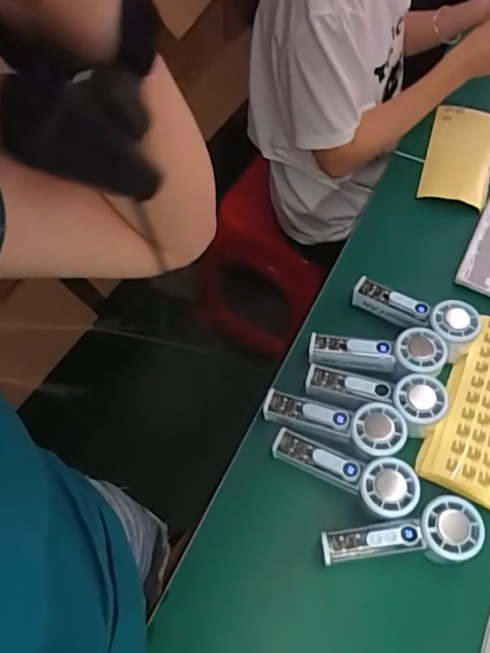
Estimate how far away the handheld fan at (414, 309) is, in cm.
65.9
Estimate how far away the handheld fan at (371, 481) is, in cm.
56.3
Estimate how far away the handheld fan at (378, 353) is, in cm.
63.0
